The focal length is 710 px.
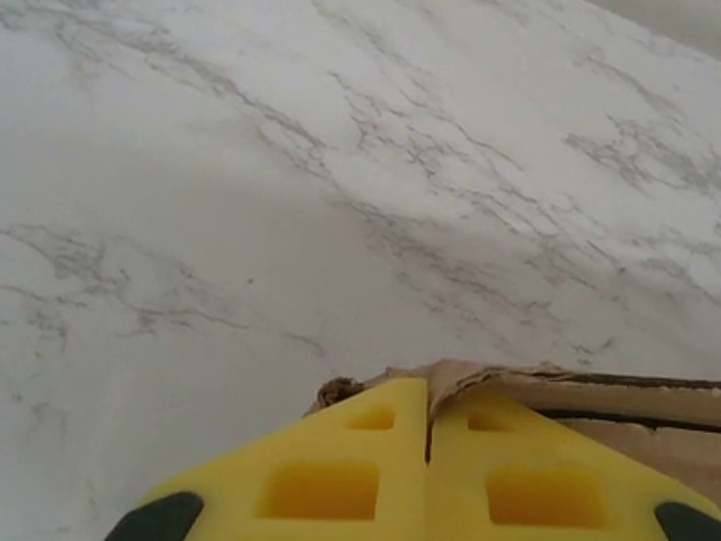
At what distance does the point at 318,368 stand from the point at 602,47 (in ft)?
1.161

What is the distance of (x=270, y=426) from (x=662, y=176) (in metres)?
0.314

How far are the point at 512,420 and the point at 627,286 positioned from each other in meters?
0.335

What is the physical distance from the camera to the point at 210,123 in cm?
34.1

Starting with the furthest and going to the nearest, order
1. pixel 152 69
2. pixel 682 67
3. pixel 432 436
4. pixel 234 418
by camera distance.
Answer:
pixel 682 67
pixel 152 69
pixel 234 418
pixel 432 436

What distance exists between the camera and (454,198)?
374mm

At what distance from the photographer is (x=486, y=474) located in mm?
71

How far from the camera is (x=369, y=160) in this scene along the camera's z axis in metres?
0.365

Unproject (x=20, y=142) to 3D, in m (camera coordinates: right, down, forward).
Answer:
(-0.141, -0.054, 0.302)

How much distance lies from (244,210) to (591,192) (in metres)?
0.214

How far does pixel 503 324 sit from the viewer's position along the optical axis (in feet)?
1.126

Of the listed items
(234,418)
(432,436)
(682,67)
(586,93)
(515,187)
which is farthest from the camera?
(682,67)

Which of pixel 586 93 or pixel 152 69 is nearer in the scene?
pixel 152 69

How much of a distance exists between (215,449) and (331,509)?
20.2 centimetres

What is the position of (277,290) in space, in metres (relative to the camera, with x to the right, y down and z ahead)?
(-0.035, 0.008, 0.310)

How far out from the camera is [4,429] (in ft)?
0.816

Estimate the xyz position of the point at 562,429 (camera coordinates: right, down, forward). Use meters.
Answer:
(0.022, 0.017, 0.077)

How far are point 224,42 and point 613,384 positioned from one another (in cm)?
31.8

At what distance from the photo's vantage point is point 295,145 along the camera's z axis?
0.353m

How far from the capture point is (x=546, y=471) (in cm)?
7.1

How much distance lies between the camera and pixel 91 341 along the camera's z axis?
272 millimetres

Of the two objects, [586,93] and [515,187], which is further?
[586,93]

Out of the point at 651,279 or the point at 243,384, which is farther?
the point at 651,279
